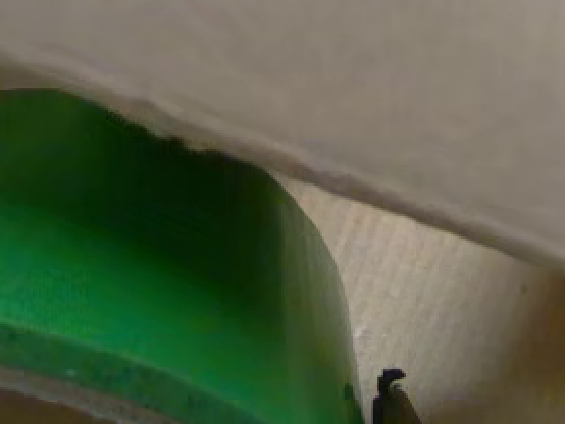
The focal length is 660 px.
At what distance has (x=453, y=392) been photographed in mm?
156

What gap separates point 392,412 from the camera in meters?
0.08

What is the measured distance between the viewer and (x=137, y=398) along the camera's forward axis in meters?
0.05

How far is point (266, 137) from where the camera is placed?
5.5 centimetres

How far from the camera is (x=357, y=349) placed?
0.16m

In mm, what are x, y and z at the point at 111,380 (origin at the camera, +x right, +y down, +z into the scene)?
(-13, 12, 51)

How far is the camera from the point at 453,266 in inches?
5.96

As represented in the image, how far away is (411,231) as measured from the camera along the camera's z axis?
0.15 meters

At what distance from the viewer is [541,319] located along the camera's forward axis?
151 millimetres

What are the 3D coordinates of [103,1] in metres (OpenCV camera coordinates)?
(-0.016, -0.019, 0.060)

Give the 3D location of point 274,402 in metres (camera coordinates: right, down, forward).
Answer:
(-0.001, 0.017, 0.061)

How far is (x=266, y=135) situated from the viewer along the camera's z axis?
2.17 inches
